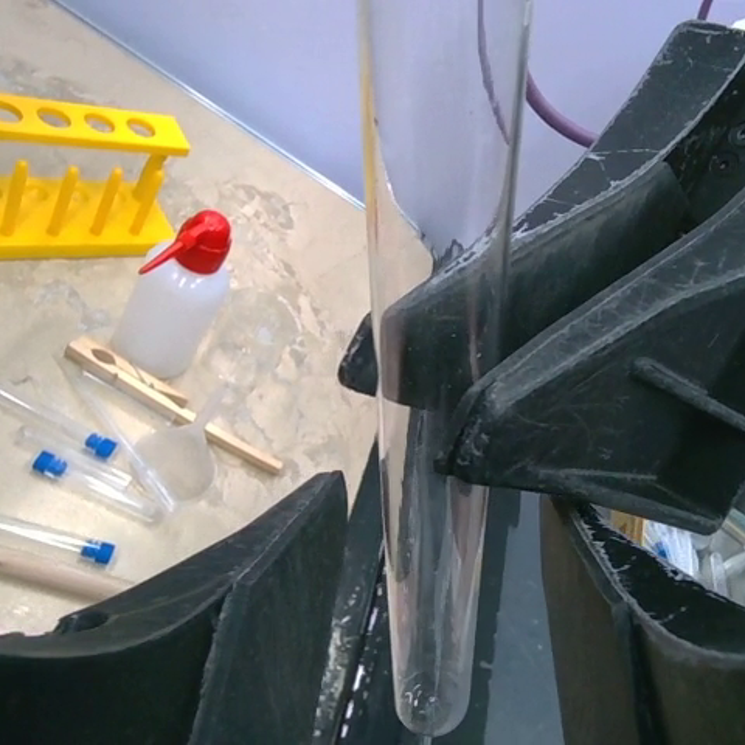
Please report the left/right offset of the blue cap at x=97, y=551 from the gripper.
1) left 23.0 centimetres
2) right 23.0 centimetres

1

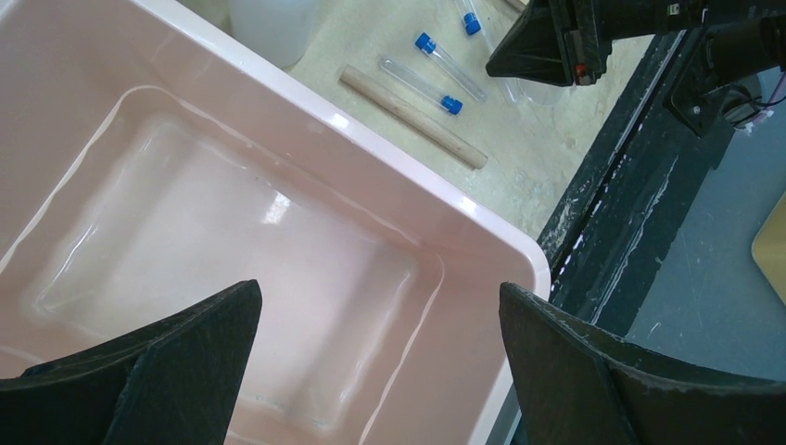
Please report the left/right offset of the blue cap at x=424, y=44 from the gripper.
1) right 3.0 centimetres
2) left 3.0 centimetres

1

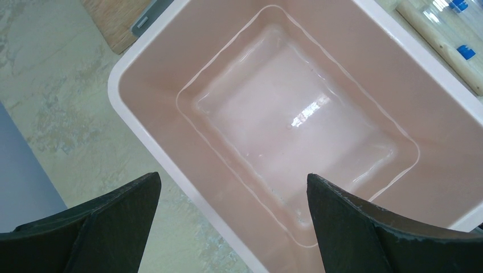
Please report the left/right offset of the blue cap at x=467, y=52 from the gripper.
1) left 27.8 centimetres
2) right 27.8 centimetres

2

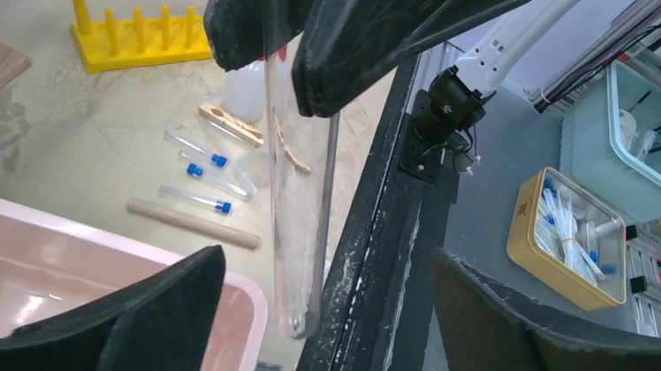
Please report the left/right offset of the wooden stick at x=173, y=217 from the gripper.
1) right 19.0 centimetres
2) left 19.0 centimetres

2

